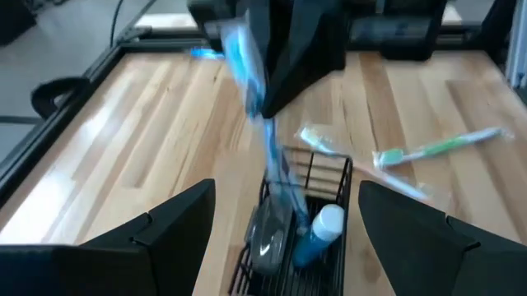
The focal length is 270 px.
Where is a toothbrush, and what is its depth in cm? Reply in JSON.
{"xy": [392, 157], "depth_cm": 33.9}
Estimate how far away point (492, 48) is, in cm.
47.7
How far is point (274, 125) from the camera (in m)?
0.19
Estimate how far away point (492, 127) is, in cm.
37.3
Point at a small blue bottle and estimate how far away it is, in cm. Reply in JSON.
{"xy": [324, 233], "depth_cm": 20.1}
